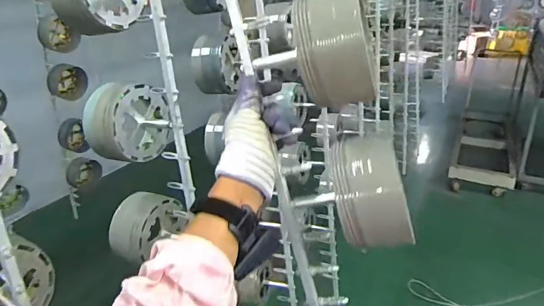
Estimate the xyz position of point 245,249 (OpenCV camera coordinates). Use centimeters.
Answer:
(-3.1, 11.0, 46.6)

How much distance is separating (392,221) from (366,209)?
0.031 meters

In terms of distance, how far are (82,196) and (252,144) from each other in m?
1.632

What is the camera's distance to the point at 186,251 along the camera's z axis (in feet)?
1.369

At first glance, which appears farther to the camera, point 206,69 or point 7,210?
point 7,210

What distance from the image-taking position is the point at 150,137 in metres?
0.708

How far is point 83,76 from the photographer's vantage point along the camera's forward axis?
1.601 m

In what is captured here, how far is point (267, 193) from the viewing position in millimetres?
480

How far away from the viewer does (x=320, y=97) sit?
432 mm

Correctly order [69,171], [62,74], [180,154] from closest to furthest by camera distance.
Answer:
1. [180,154]
2. [62,74]
3. [69,171]

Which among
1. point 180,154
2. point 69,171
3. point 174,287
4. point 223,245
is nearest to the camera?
point 174,287

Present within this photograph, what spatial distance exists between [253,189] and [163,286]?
14.2cm

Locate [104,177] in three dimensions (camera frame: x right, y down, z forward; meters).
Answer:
(-0.773, 0.110, 1.832)

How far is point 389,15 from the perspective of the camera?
1769 mm

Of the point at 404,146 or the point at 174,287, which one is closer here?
the point at 174,287

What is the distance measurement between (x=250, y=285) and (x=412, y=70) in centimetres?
165.3

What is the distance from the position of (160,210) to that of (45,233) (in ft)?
4.696

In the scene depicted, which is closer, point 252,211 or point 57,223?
point 252,211

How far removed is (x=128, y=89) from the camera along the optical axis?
640 mm

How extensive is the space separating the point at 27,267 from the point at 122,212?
201 millimetres

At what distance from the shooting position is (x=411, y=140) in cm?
258.4

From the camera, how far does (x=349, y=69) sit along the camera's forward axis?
0.417m

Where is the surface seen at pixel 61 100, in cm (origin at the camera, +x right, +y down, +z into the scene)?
(-86.7, -21.8, 161.7)
